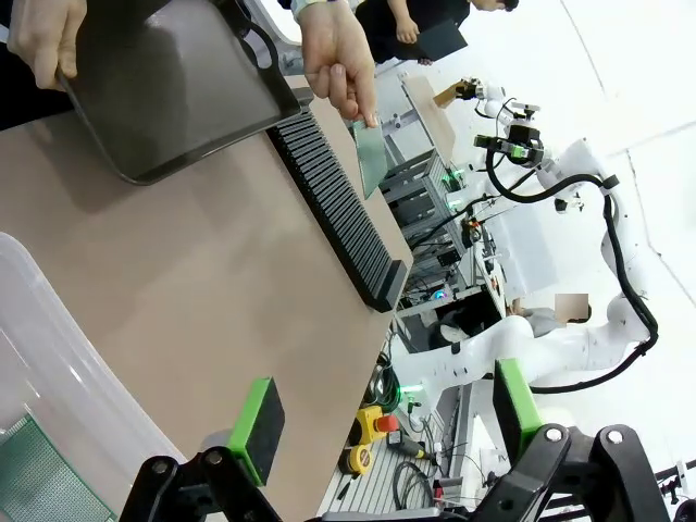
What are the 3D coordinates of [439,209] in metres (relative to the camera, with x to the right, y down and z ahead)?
(0.598, -0.374, 2.495)

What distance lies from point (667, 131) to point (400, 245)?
4144mm

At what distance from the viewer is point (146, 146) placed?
1.341 ft

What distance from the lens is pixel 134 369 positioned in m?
0.34

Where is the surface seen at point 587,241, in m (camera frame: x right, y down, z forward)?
(2.834, -0.296, 4.064)

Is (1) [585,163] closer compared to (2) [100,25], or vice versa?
(2) [100,25]

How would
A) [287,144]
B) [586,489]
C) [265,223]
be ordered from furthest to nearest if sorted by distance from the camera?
[287,144] → [265,223] → [586,489]

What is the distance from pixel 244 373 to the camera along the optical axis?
46.8 cm

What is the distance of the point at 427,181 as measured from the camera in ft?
8.15

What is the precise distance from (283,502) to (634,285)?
0.84 m

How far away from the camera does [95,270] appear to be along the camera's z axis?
1.103ft

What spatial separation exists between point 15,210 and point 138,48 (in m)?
0.28

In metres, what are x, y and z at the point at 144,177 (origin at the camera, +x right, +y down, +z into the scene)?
(-0.227, -0.100, 0.394)

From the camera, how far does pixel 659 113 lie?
3042 millimetres

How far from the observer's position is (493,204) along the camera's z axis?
2752 millimetres

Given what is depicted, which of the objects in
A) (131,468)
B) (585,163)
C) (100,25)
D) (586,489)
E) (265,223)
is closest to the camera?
(586,489)

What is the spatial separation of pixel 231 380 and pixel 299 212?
1.146ft

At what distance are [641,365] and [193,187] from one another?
356.6cm

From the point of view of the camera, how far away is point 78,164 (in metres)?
0.34

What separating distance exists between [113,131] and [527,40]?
4131 millimetres

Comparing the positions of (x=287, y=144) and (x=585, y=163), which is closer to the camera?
(x=287, y=144)

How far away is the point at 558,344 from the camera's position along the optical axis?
0.86 meters

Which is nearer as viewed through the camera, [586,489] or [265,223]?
[586,489]
